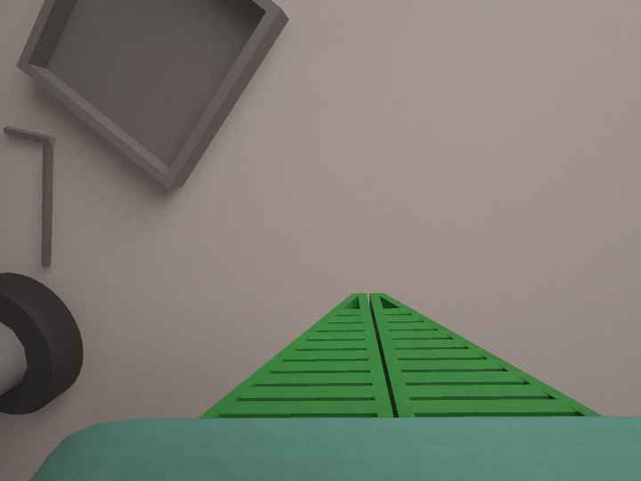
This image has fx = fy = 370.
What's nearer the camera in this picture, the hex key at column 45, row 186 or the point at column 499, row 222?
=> The point at column 499, row 222.
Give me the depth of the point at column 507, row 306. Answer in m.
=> 0.188 m.
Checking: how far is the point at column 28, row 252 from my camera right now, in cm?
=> 23.1 cm.
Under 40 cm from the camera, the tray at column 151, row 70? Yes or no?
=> Yes.
